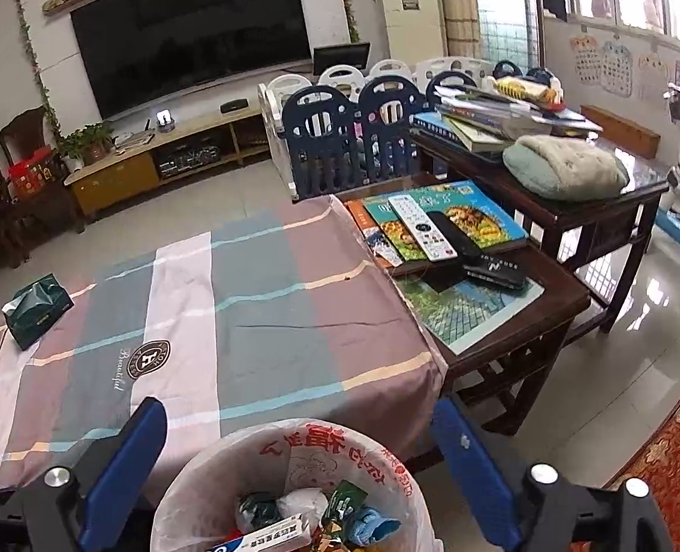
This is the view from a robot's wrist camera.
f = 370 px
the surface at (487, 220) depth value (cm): 62
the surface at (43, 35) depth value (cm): 159
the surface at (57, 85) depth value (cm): 188
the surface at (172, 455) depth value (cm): 35
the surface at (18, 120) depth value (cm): 184
